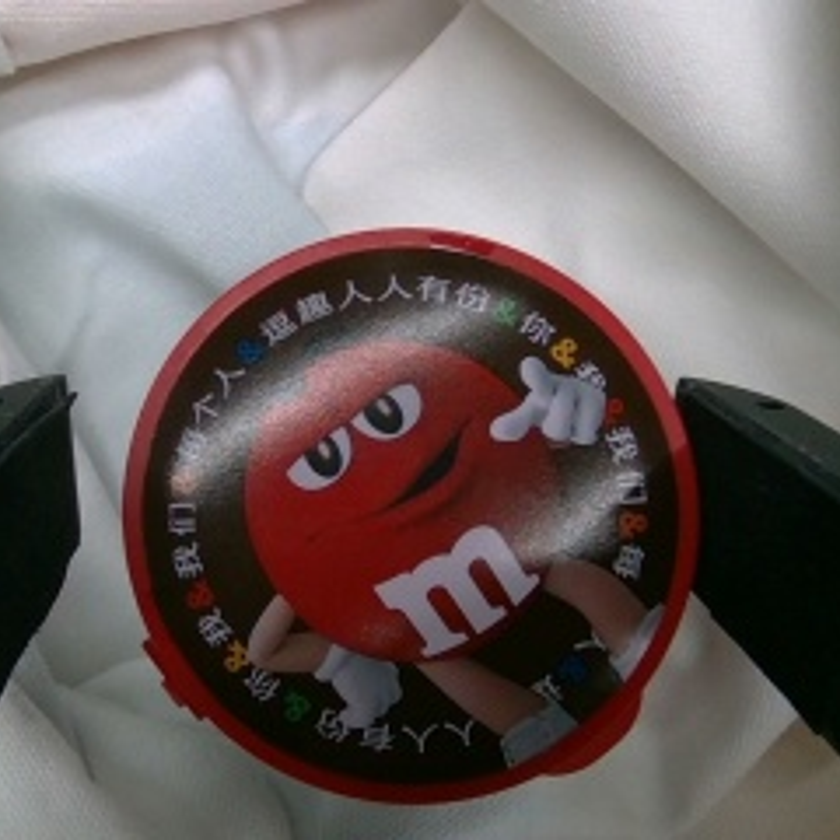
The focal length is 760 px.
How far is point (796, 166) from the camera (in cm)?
12.9
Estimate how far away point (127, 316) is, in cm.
17.3
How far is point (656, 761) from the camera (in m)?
0.138
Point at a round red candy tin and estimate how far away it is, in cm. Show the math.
Position in the image: (407, 502)
Endpoints: (124, 516), (694, 516)
Apparent size = 694 - 124 = 570 px
Physical size: about 5.6 cm
Distance = focal length * physical size / apparent size = 760 * 5.6 / 570 = 7.5 cm
